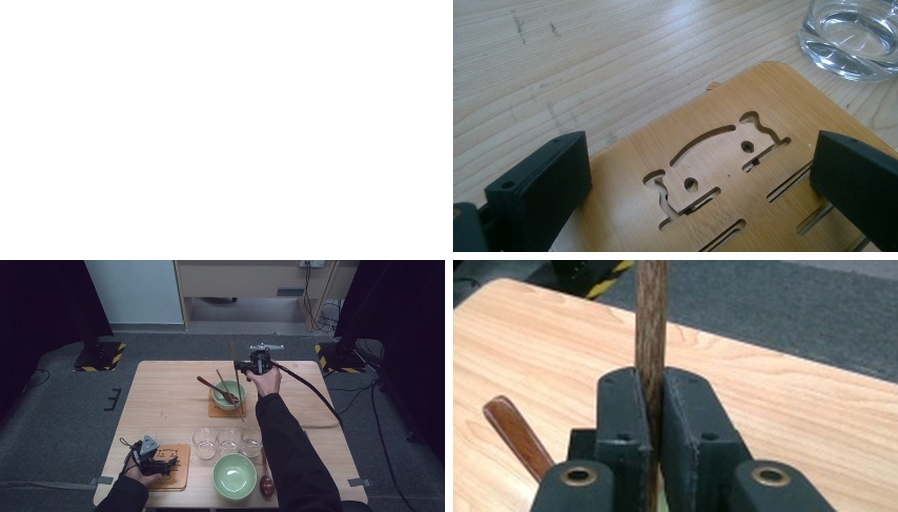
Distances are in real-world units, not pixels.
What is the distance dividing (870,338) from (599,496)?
49.58 inches

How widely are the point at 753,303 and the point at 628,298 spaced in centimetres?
40.3

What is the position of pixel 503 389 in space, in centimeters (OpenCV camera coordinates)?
(-16.0, 0.4, 39.6)

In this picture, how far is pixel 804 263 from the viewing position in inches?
57.42

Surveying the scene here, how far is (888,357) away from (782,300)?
0.335 metres

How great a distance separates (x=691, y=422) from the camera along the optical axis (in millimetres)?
84

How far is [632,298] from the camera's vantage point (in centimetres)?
146.2

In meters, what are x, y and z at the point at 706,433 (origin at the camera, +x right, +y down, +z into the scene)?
(0.005, 0.008, 0.080)

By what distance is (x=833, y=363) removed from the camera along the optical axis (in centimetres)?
117.3

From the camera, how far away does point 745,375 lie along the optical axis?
0.371 m

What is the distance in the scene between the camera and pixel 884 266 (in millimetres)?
1389

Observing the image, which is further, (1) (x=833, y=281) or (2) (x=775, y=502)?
(1) (x=833, y=281)

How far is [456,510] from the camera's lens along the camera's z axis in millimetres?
315

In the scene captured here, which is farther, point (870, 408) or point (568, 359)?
point (568, 359)

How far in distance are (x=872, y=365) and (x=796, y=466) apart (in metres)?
0.936

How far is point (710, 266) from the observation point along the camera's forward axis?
59.65 inches

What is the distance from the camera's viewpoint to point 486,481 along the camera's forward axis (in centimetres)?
32.9

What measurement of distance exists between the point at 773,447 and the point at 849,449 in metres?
0.048

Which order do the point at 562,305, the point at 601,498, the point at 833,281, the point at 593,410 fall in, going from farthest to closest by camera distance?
the point at 833,281, the point at 562,305, the point at 593,410, the point at 601,498

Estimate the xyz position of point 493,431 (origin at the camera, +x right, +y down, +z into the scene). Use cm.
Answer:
(-15.6, 3.9, 36.3)

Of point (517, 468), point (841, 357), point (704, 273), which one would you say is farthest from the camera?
point (704, 273)

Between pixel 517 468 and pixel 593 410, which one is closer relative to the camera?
pixel 517 468
